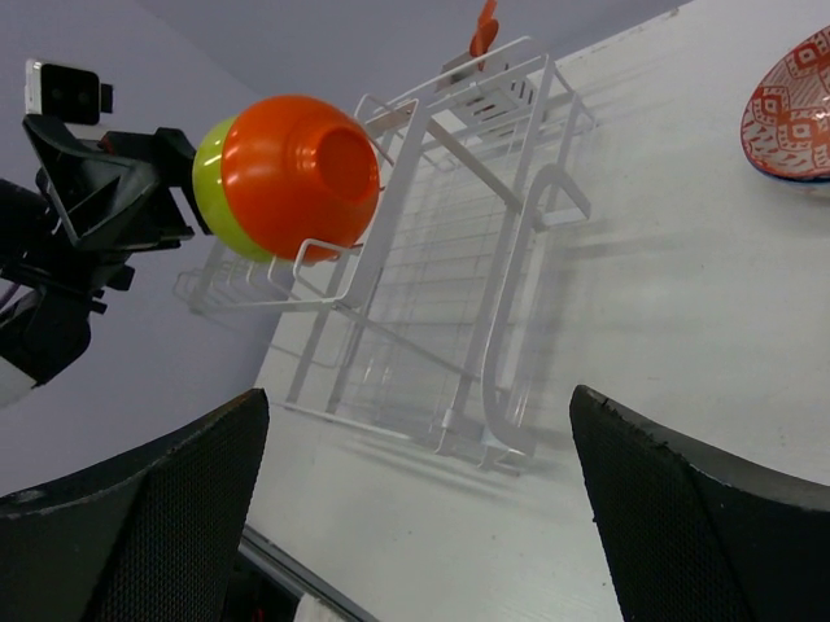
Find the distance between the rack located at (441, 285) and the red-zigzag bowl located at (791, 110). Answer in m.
0.388 m
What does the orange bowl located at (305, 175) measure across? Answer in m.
0.096 m
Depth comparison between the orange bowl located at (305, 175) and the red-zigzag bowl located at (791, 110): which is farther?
the red-zigzag bowl
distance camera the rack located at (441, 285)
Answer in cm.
64.7 cm
